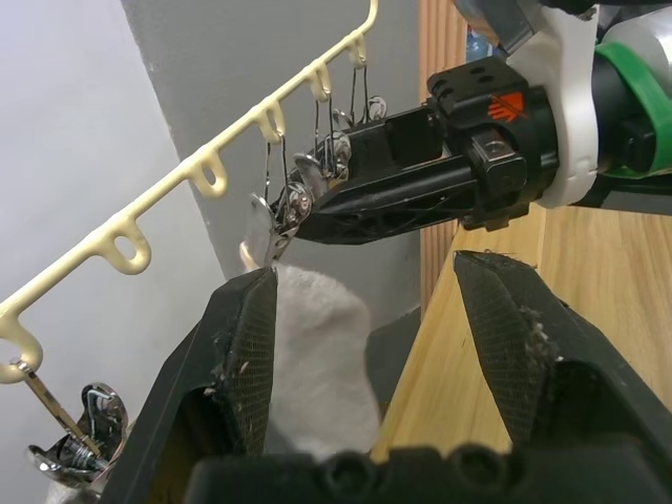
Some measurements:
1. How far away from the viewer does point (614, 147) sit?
Somewhere near 14.2cm.
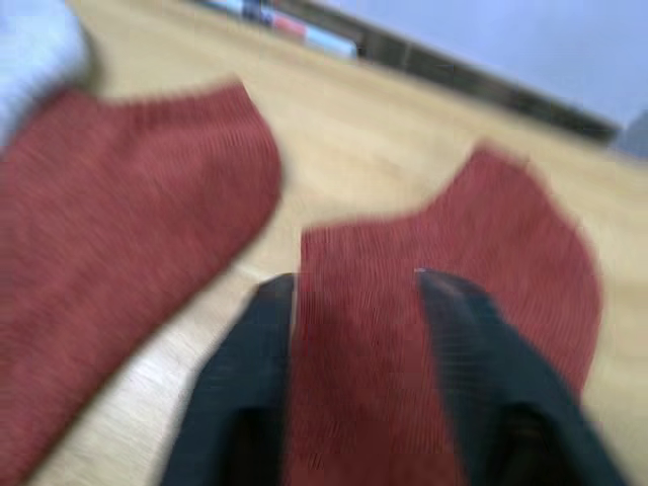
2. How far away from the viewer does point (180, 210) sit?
Somewhere near 13.4cm.
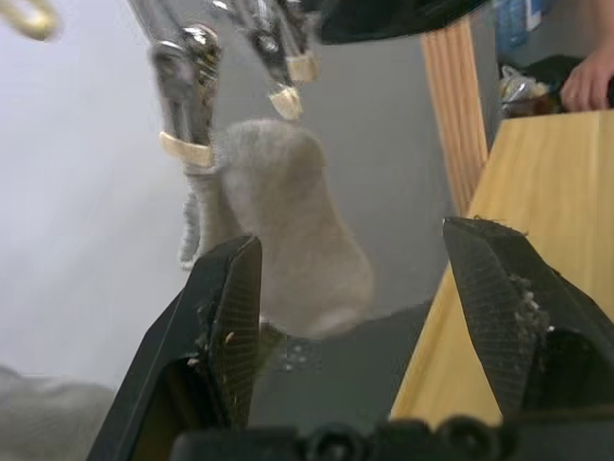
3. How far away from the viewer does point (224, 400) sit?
Somewhere near 6.9cm.
